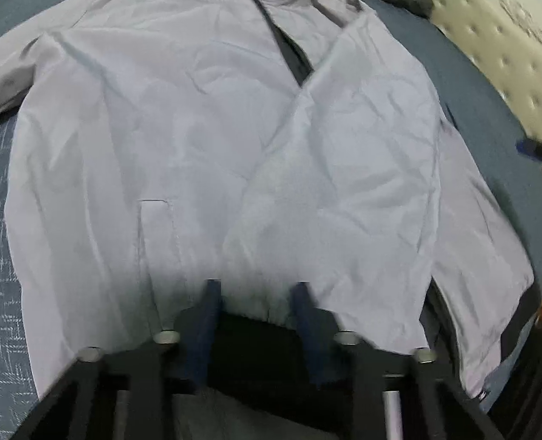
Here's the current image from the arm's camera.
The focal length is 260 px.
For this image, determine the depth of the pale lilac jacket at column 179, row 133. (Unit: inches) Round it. 6 in.
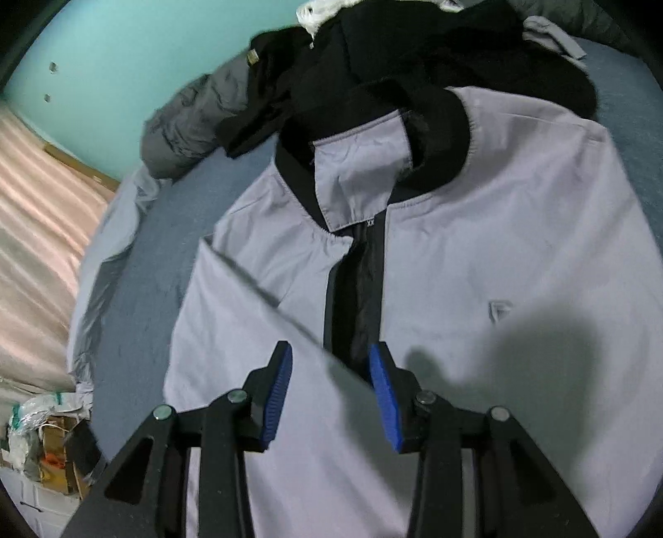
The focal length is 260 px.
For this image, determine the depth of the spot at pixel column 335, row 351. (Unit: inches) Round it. 7 in.
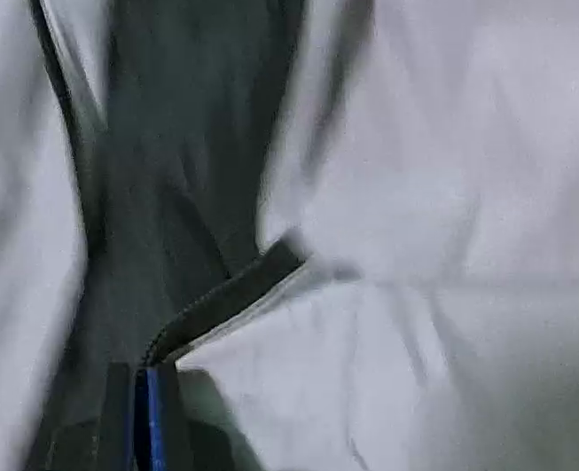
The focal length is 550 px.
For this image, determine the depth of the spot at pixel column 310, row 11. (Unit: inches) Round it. 9 in.
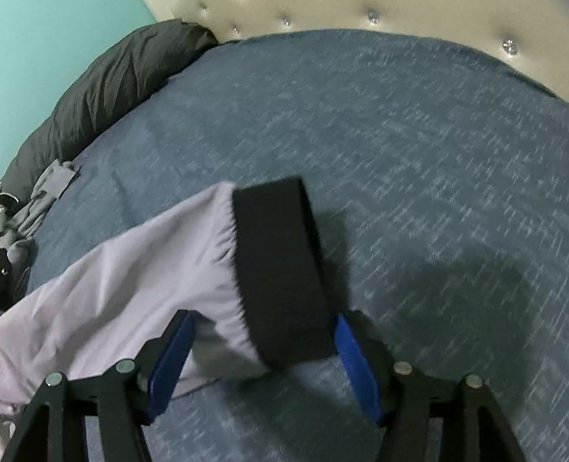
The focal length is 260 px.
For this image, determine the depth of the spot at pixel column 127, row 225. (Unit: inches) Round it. 10 in.
